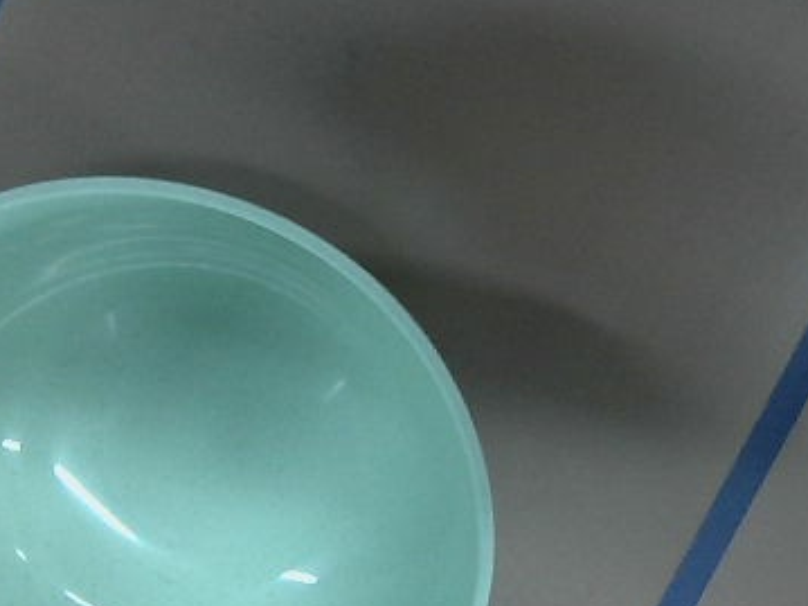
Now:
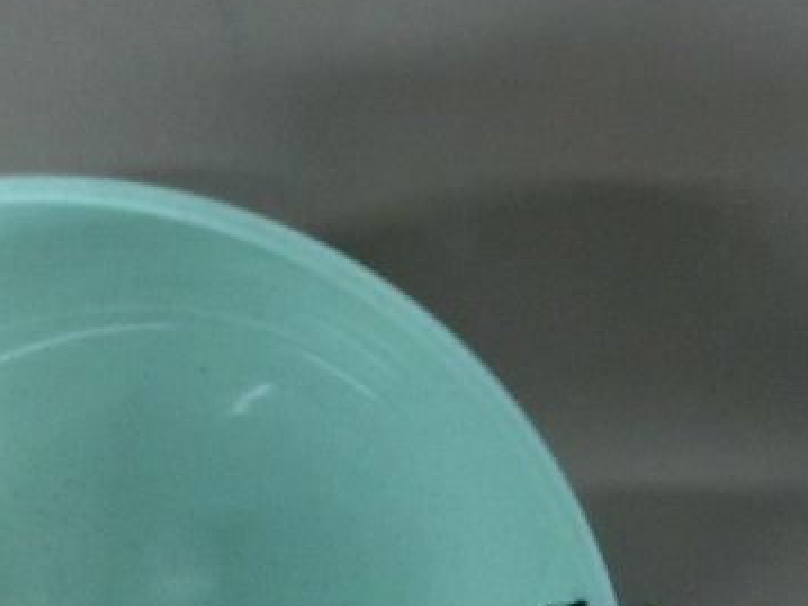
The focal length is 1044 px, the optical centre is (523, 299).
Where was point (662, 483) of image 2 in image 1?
[497, 466]
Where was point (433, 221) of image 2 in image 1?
[423, 237]
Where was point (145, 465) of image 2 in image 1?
[173, 314]
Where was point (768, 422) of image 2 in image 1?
[580, 456]
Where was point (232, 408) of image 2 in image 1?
[247, 303]
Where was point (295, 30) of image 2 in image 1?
[389, 77]
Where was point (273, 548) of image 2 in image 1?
[231, 402]
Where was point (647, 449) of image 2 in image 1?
[496, 440]
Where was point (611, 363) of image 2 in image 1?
[497, 376]
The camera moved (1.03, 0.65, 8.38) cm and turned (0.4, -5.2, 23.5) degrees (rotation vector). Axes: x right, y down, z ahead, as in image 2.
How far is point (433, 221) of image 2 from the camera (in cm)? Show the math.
Match in image 1: (423, 237)
Lens distortion: small
Corrected for the turn = (423, 237) rotated by (-0.4, 5.2, -23.5) degrees = (501, 270)
Shift in x = 501 - 433 = 68 px
Pixels from centre = 501 - 523 = -22 px
Depth = (focal length × move right - pixels from centre × move ahead) / shift = (1044 × 1.03 - (-22) × 8.38) / 68 = (1075.32 - (-184.36)) / 68 = 1259.68 / 68 = 18.5 cm
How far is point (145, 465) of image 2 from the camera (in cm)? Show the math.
Match in image 1: (173, 314)
Lens distortion: small
Corrected for the turn = (173, 314) rotated by (-0.4, 5.2, -23.5) degrees = (308, 437)
Shift in x = 308 - 145 = 163 px
Pixels from centre = 308 - 523 = -215 px
Depth = (focal length × move right - pixels from centre × move ahead) / shift = (1044 × 1.03 - (-215) × 8.38) / 163 = (1075.32 - (-1801.7)) / 163 = 2877.02 / 163 = 17.7 cm
